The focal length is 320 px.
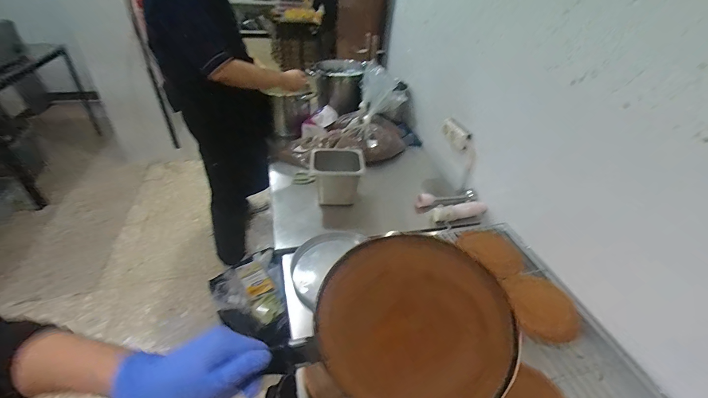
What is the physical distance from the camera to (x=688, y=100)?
55.0cm

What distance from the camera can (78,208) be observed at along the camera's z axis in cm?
201.0

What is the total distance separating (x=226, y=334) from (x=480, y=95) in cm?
109.9

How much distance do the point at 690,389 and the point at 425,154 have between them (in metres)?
1.10

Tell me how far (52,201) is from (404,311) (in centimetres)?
256.0

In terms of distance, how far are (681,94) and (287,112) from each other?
4.147 ft

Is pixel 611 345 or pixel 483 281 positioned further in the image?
pixel 611 345

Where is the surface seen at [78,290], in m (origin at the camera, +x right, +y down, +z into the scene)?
(-1.391, 0.460, 1.622)

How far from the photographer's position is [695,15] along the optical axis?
21.14 inches

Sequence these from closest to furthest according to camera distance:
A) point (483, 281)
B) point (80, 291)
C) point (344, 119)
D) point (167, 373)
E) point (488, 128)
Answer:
point (483, 281) → point (167, 373) → point (488, 128) → point (344, 119) → point (80, 291)

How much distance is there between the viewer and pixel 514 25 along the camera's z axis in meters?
0.95

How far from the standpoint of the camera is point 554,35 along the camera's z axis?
0.80m

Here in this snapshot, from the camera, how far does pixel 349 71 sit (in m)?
1.72

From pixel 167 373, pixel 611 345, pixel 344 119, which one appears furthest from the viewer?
pixel 344 119

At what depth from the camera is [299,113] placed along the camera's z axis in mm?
1496

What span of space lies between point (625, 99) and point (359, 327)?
714 mm

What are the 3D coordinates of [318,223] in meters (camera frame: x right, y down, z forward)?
(-0.108, 0.075, 0.982)

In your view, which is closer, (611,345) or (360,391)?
(360,391)

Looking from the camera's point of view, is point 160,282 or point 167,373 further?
point 160,282

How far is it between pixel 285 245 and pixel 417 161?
30.17 inches

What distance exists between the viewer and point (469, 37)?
1.15m

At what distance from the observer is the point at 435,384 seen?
30.0 cm

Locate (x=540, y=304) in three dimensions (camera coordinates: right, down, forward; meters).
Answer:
(0.433, 0.245, 0.746)
